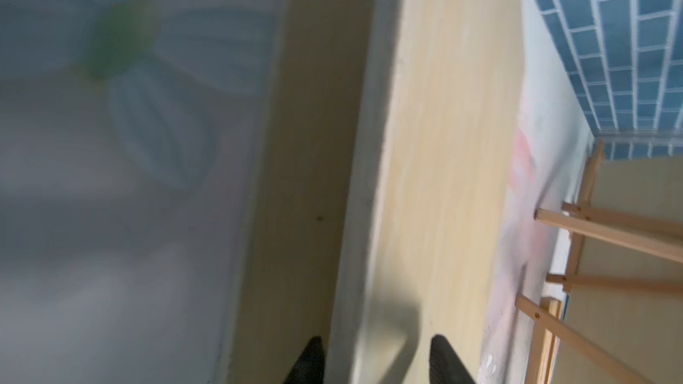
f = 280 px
Measured from the camera, the plywood board seen at (x=443, y=265) is 118 mm away.
Viewed through the wrist-mounted camera, the plywood board seen at (x=443, y=265) is displaced vertically from the gripper's boresight by 5 mm up.
To bring the tool in line with the plywood board seen at (x=443, y=265), nudge it right.
